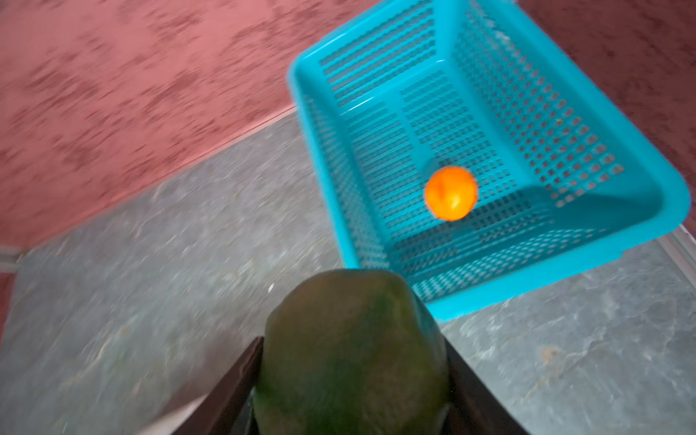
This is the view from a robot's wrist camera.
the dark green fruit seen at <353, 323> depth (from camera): 69 mm.
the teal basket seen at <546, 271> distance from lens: 188 mm.
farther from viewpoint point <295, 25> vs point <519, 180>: Point <295, 25>.
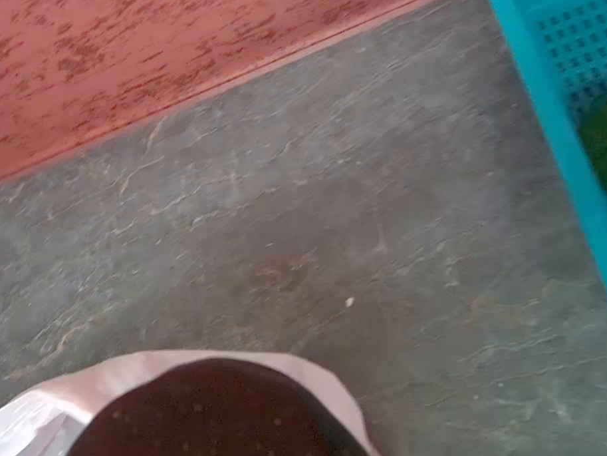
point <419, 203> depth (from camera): 415 mm.
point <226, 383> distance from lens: 72 mm.
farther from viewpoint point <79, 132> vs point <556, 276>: Point <79, 132>.
